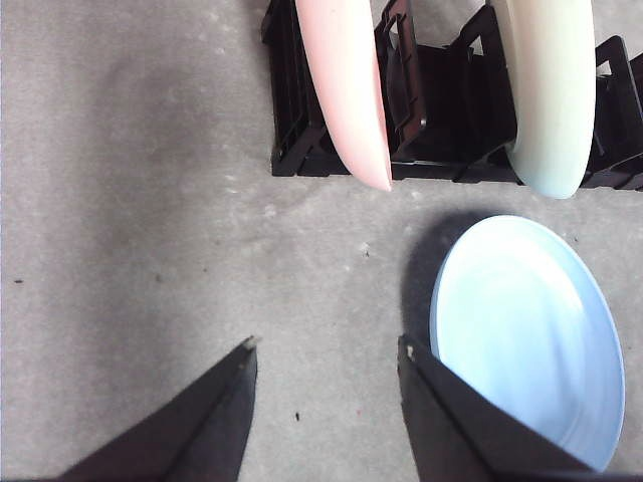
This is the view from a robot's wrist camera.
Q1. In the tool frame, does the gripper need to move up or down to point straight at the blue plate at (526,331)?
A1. Down

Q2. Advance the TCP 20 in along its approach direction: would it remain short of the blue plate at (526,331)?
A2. No

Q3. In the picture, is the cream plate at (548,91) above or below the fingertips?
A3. Above

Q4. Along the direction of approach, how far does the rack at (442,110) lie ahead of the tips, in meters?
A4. Approximately 0.290 m

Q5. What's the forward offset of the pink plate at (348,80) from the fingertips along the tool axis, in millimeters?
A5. Approximately 125 mm

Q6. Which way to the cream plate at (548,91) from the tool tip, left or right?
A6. Right

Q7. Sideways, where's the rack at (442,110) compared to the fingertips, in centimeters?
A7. Right 9.3 cm

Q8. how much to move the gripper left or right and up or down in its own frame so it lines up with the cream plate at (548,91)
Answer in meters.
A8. Right 0.121 m / up 0.060 m

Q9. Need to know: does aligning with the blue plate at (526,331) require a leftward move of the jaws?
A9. No

